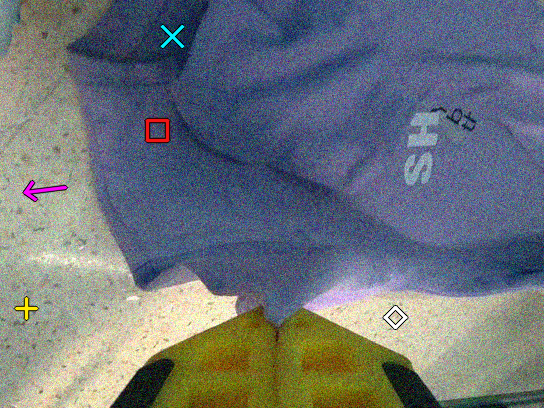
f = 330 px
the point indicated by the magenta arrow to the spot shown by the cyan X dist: 4.4 in
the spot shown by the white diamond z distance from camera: 12.9 in
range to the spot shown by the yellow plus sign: 7.2 in
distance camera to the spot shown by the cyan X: 6.9 in
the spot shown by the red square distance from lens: 7.3 in
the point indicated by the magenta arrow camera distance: 6.6 in
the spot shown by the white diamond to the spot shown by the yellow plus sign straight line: 11.9 in
